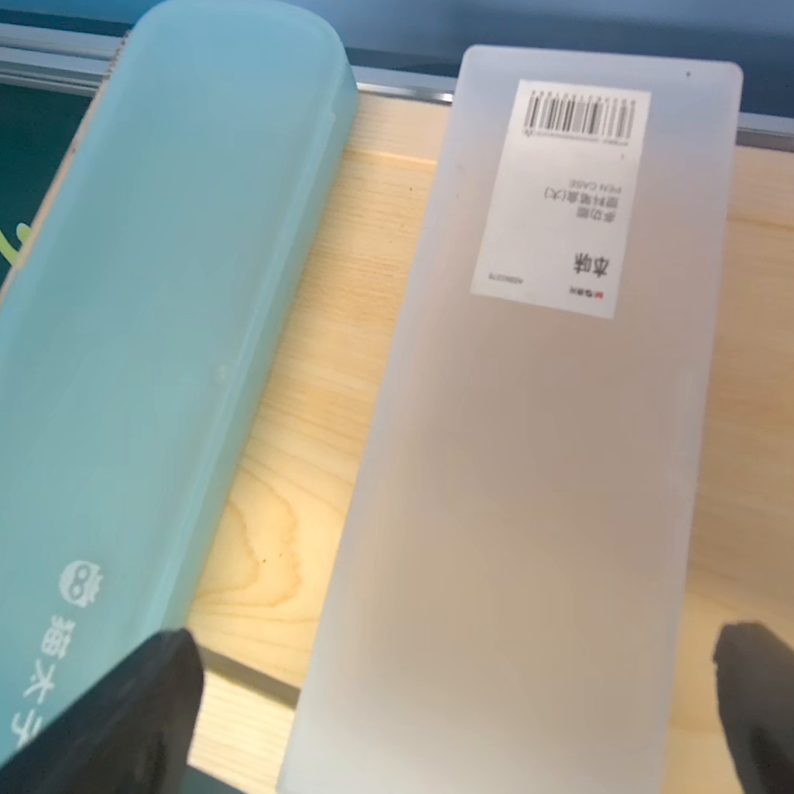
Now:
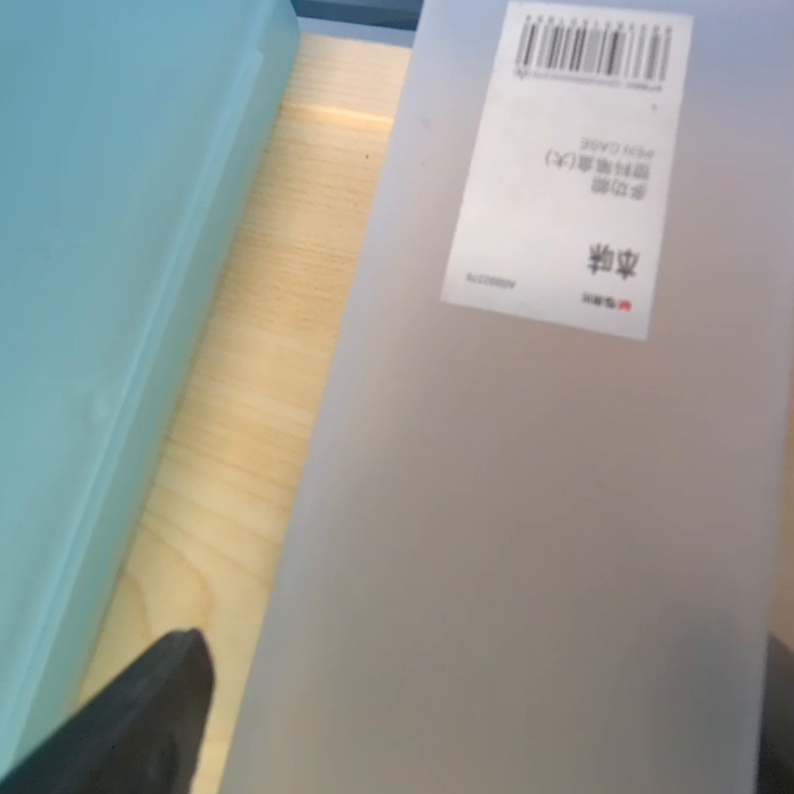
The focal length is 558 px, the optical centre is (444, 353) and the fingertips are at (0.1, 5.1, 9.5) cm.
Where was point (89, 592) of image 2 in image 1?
[213, 505]
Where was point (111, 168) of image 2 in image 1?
[223, 203]
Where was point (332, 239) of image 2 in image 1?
[384, 252]
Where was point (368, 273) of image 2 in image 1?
[416, 276]
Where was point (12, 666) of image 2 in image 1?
[165, 551]
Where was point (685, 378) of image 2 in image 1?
[637, 347]
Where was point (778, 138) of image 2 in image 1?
[708, 180]
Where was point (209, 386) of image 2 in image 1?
[291, 362]
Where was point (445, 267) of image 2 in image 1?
[474, 269]
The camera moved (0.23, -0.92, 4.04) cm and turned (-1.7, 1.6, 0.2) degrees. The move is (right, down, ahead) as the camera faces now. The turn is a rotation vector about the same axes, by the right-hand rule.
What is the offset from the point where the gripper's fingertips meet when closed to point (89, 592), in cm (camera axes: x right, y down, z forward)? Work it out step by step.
Match in image 1: (213, 505)
Lens distortion: small
Without the rotation = (213, 505) rotated by (1.7, -1.6, -0.2) degrees = (197, 490)
Parallax in x = 197 - 89 = 108 px
Pixels from centre = 197 - 444 = -247 px
Depth = (focal length * move right - pixels from centre * move ahead) / parallax = (558 * 0.23 - (-247) * 4.04) / 108 = (128.34 - (-997.88)) / 108 = 1126.22 / 108 = 10.4 cm
Right of the camera: about -6.6 cm
Down from the camera: about 4.2 cm
From the fingertips = (right, down, depth) - fingertips = (-6.6, 4.2, 10.4) - (0.1, 5.1, 9.5) = (-6.7, -0.9, 0.9) cm
Would closing now pinch that exact spot? no
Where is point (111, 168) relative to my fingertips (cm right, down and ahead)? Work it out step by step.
Match in image 1: (223, 203)
Lens distortion: small
Without the rotation = (223, 203) rotated by (1.7, -1.6, -0.2) degrees = (202, 184)
Parallax in x = 202 - 111 = 91 px
Pixels from centre = 202 - 444 = -242 px
Depth = (focal length * move right - pixels from centre * move ahead) / parallax = (558 * 0.23 - (-242) * 4.04) / 91 = (128.34 - (-977.68)) / 91 = 1106.02 / 91 = 12.2 cm
Right of the camera: about -7.3 cm
Down from the camera: about -3.8 cm
From the fingertips = (right, down, depth) - fingertips = (-7.3, -3.8, 12.2) - (0.1, 5.1, 9.5) = (-7.4, -8.9, 2.7) cm
Would closing now pinch that exact spot? no
